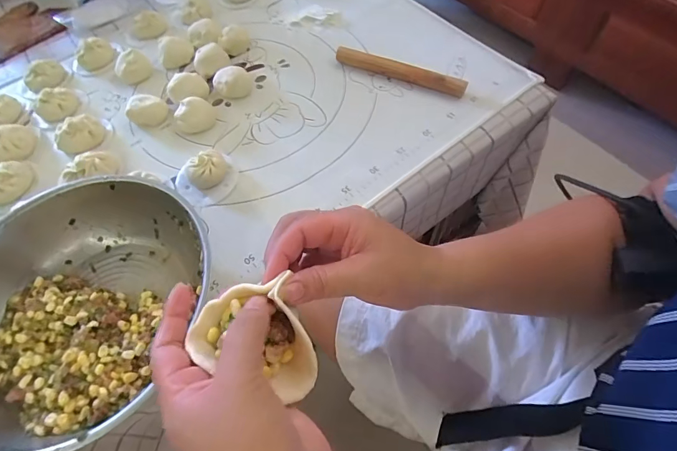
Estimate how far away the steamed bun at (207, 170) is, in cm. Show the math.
Opposite edges: (188, 182), (225, 158)
Physical size ~ 5.9 cm
Apparent size = sqrt((225 - 188)**2 + (182 - 158)**2) = 44 px
Focal length ~ 380 px
Depth = focal length * physical size / apparent size = 380 * 5.9 / 44 = 51.0 cm
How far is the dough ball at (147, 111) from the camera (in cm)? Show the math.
Opposite edges: (125, 111), (169, 111)
Physical size ~ 6.7 cm
Apparent size = 169 - 125 = 44 px
Depth = focal length * physical size / apparent size = 380 * 6.7 / 44 = 57.9 cm
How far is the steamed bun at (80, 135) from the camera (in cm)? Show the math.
Opposite edges: (55, 144), (105, 127)
Physical size ~ 7.9 cm
Apparent size = sqrt((105 - 55)**2 + (144 - 127)**2) = 53 px
Depth = focal length * physical size / apparent size = 380 * 7.9 / 53 = 56.6 cm
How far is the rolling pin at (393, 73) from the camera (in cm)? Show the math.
Opposite edges: (335, 53), (466, 90)
Physical size ~ 21.1 cm
Apparent size = sqrt((466 - 335)**2 + (90 - 53)**2) = 136 px
Depth = focal length * physical size / apparent size = 380 * 21.1 / 136 = 59.0 cm
